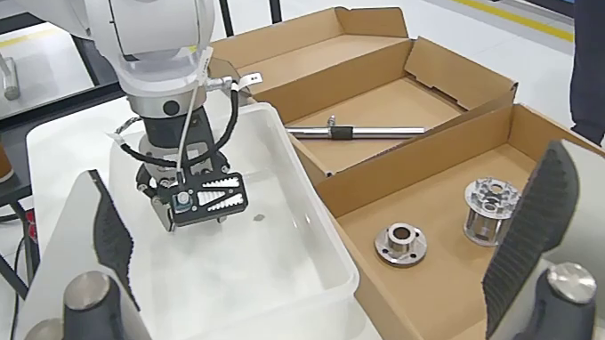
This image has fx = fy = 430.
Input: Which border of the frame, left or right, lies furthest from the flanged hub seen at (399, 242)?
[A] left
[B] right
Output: [A] left
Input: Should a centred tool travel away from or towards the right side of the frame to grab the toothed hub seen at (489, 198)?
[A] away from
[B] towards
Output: [B] towards
